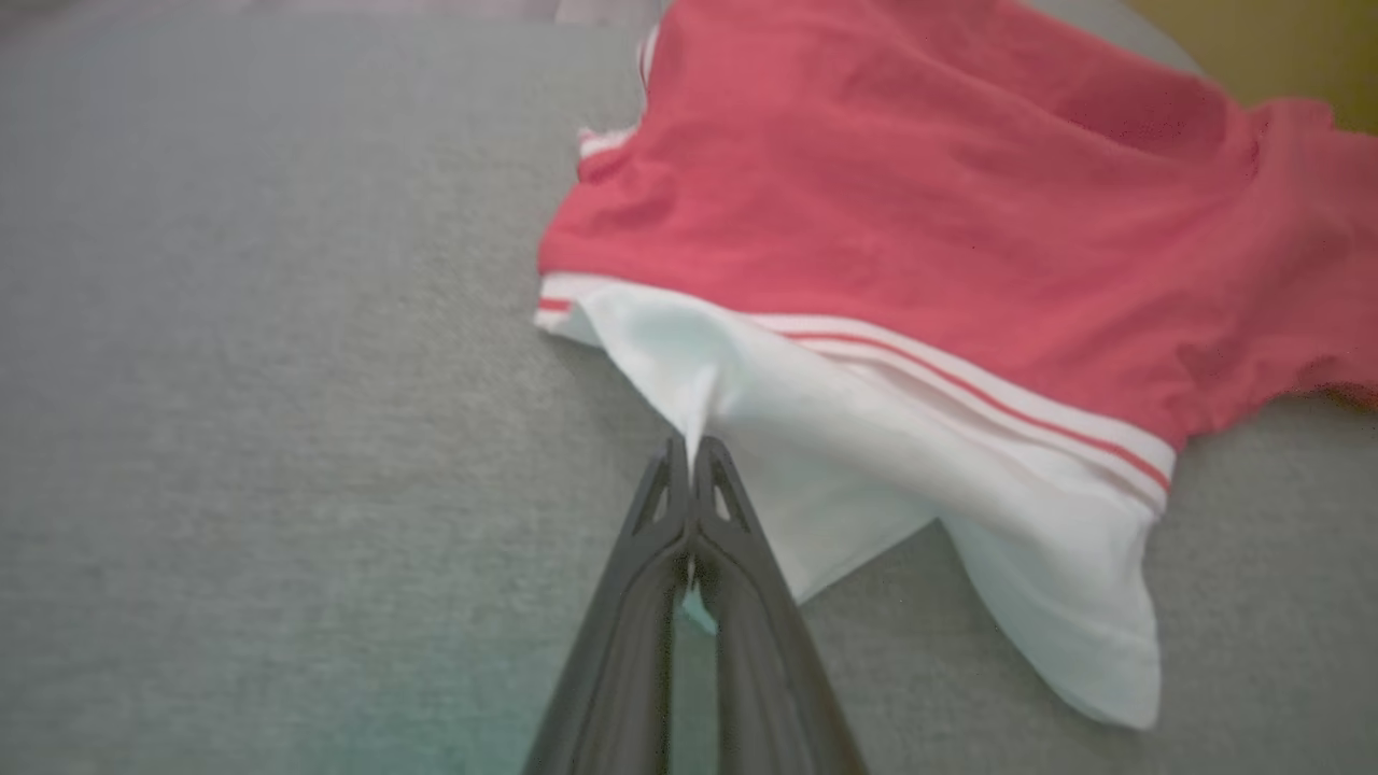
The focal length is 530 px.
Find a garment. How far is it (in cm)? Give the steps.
Position in the image: (944, 254)
Edges: (585, 156), (1234, 421)
Span in pixels = √((1234 − 585)² + (421 − 156)²) = 701 px
Real span ≈ 20.2 cm
Depth = focal length × real span / span in pixels = 530 × 20.2 / 701 = 15.3 cm
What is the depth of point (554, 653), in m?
0.10
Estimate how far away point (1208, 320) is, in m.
0.14
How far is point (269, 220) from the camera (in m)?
0.15
